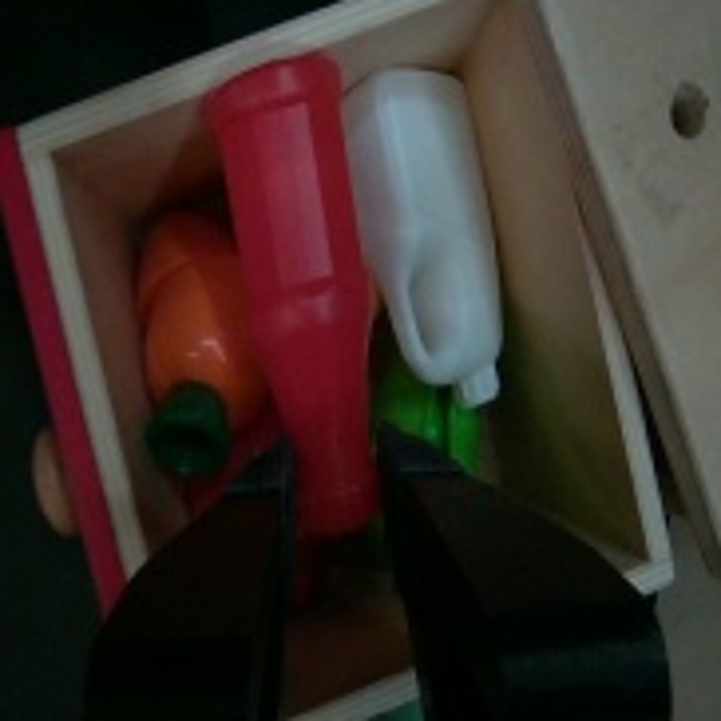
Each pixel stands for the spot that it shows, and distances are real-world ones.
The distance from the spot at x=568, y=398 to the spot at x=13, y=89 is 186 mm.
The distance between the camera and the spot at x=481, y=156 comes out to 171 mm.
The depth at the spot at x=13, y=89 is 197 mm.
